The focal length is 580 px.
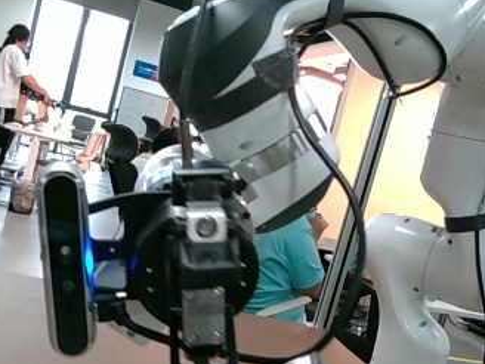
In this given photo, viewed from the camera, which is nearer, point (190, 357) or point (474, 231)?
point (190, 357)

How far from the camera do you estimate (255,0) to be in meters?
0.458

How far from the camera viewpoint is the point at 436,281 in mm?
769

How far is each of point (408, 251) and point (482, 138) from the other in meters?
0.207

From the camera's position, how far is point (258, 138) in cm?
45.1

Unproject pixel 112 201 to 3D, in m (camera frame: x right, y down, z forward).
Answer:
(-0.078, 0.012, 0.348)

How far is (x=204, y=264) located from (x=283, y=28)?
224mm

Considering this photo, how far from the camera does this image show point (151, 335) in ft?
1.172

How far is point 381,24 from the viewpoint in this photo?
552 mm

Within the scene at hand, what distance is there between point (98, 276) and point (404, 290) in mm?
598

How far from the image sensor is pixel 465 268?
2.380 feet

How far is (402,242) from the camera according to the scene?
2.724 feet

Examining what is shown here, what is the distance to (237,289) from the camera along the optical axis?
333 mm

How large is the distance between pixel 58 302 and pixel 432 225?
0.616 meters

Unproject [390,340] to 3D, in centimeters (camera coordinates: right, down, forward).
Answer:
(22.3, 23.8, 84.3)

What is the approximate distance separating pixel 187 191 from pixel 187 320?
0.243ft

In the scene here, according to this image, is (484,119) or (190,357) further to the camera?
(484,119)

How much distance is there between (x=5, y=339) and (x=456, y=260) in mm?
747

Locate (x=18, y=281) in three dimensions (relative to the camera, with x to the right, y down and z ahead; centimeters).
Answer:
(-49.7, 22.2, 127.5)

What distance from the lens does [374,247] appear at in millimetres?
884
